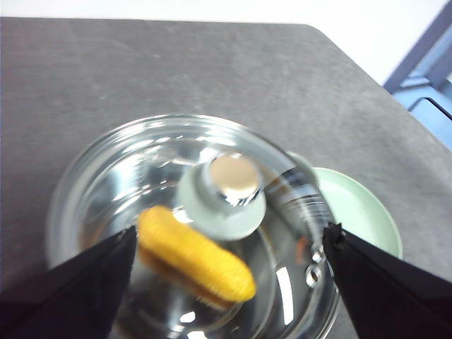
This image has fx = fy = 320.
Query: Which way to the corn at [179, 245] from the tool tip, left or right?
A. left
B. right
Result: A
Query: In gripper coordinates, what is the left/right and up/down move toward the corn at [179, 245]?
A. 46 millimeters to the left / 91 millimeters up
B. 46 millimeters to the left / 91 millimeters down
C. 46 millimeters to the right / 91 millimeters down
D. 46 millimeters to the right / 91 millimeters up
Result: B
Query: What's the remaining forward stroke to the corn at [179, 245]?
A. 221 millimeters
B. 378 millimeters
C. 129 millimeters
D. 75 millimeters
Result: C
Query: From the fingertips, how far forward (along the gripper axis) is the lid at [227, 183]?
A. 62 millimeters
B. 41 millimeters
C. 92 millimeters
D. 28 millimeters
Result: C
